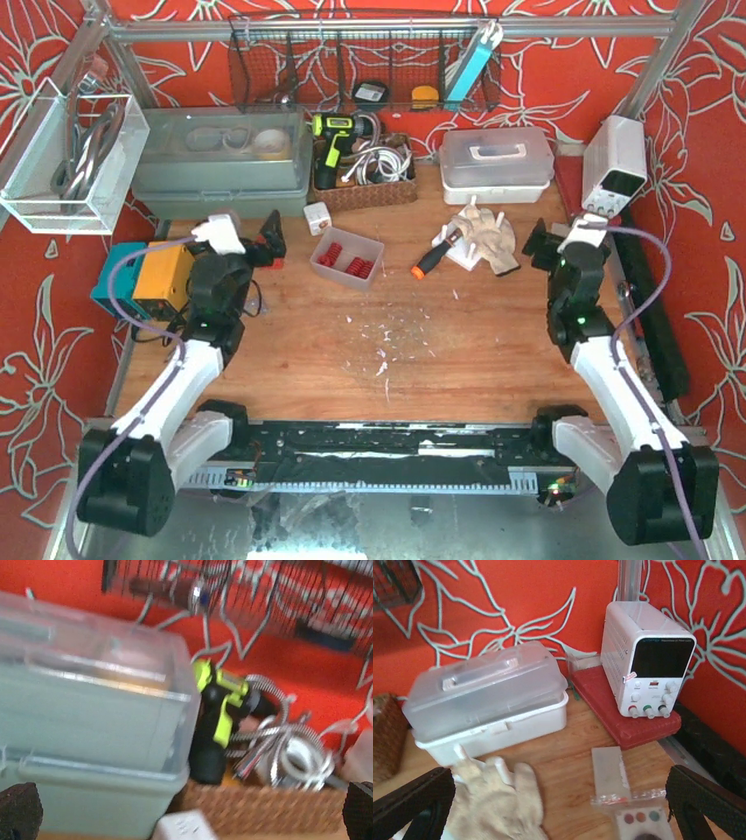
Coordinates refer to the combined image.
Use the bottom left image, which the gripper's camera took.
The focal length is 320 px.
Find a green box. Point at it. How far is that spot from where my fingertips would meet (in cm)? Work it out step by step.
Where the fingertips would meet: at (192, 798), depth ≈ 9.5 cm
Green box: at (46, 732), depth ≈ 30.0 cm
Ahead = object depth − fingertip depth = 30.0 − 9.5 = 20.5 cm
Right of the fingertips ≈ -13.6 cm
Down from the fingertips ≈ 1.0 cm
Straight-line distance = √(ahead² + right² + down²) = √(20.5² + (-13.6)² + 1.0²) = 24.6 cm
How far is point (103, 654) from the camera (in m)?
0.331
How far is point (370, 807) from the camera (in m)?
0.081
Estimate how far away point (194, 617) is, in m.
0.510
